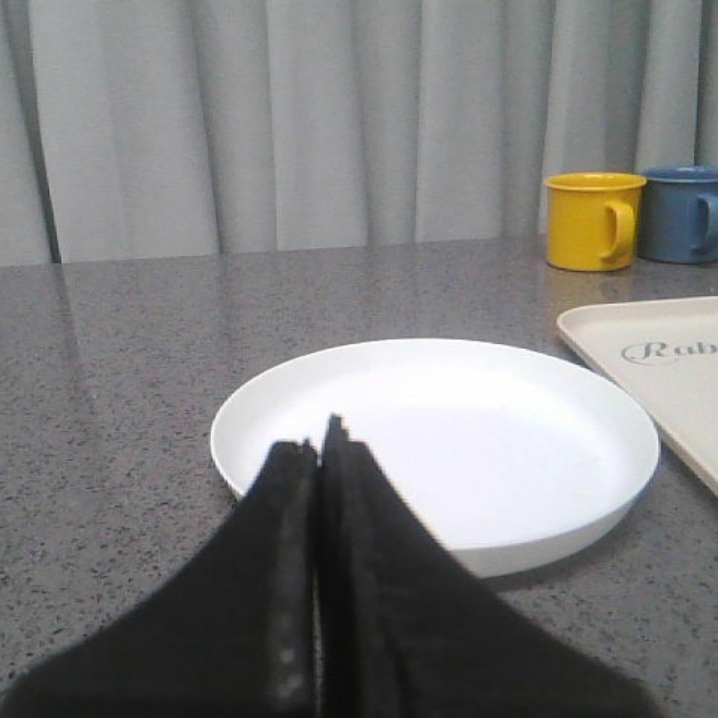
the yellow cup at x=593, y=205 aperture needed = 2.8 inches
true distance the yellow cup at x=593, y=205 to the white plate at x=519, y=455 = 12.0 inches
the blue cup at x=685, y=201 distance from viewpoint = 22.5 inches
